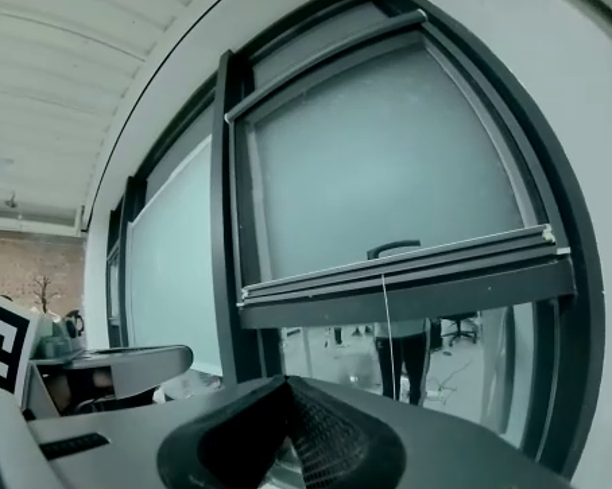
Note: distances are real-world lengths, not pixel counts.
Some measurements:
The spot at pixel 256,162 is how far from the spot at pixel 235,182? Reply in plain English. It's about 140 millimeters.
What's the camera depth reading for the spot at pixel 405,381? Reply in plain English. The spot at pixel 405,381 sits about 432 millimeters away.
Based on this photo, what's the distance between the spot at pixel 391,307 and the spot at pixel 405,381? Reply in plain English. Around 237 millimeters.
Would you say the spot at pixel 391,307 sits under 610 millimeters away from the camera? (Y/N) Y
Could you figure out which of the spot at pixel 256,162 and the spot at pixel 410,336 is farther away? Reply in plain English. It's the spot at pixel 256,162.
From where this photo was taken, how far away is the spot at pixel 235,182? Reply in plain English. Depth: 706 millimeters.
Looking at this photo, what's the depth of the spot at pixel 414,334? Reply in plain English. Close to 440 millimeters.
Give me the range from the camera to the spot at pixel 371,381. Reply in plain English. Its depth is about 472 millimeters.
